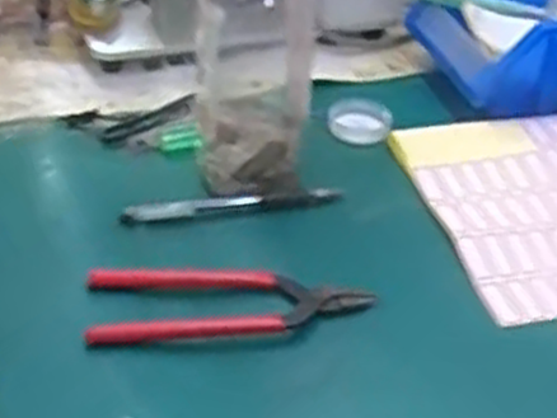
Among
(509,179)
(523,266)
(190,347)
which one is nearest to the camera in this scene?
(190,347)

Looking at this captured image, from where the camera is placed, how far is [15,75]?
0.68 metres

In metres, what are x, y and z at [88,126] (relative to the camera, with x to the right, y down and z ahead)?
(-0.124, -0.054, 0.634)

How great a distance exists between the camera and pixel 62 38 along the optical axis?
0.74 metres

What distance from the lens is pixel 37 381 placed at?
0.46 metres

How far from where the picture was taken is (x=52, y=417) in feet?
1.46

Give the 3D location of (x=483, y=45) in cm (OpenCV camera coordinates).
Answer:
(14.5, -11.6, 69.2)

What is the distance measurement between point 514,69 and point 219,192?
214mm

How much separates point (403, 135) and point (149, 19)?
237 mm

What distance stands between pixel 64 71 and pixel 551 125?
340mm

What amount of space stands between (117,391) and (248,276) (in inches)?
3.84

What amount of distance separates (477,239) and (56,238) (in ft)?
0.78

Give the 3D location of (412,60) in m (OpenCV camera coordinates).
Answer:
(0.102, -0.114, 0.748)

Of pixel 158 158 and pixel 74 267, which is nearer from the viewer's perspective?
pixel 74 267

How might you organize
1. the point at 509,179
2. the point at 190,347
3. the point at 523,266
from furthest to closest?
the point at 509,179
the point at 523,266
the point at 190,347

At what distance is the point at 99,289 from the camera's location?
506 mm

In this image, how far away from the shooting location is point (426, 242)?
22.02 inches

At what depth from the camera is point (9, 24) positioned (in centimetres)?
75.9

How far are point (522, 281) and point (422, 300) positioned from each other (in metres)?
0.06

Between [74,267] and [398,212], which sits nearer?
[74,267]

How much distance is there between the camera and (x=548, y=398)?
0.49m

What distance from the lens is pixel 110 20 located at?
0.72 meters

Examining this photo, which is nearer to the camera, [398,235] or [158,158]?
[398,235]
